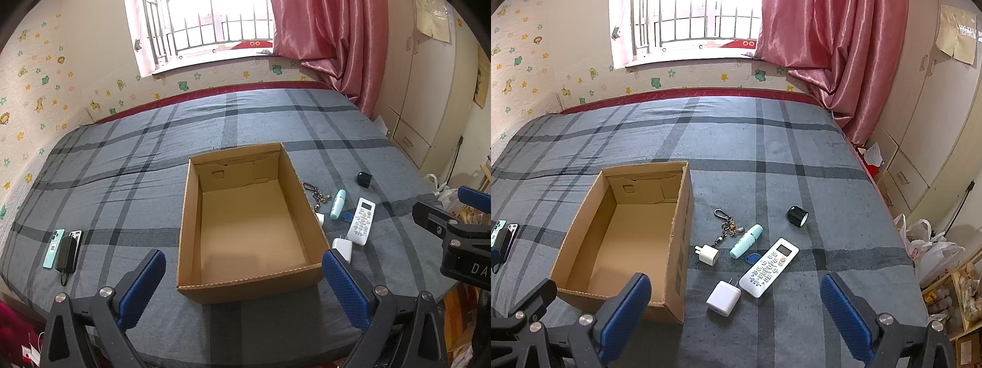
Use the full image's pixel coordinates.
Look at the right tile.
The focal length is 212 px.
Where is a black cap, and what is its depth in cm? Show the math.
Location: (797, 216)
Endpoints: (787, 211), (806, 221)
Size in the image = √((806 - 787)² + (221 - 211)²) = 21 px
Physical size ≈ 4.7 cm
Depth = focal length · physical size / size in the image = 212 · 4.7 / 21 = 47.4 cm
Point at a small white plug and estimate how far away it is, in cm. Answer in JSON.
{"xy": [707, 254], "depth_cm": 38.3}
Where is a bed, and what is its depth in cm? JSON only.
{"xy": [774, 141], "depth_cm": 69.0}
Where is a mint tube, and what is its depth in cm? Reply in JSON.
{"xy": [745, 241], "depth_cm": 41.0}
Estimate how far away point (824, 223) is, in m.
0.463
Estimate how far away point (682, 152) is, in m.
0.635
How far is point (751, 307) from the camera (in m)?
0.338
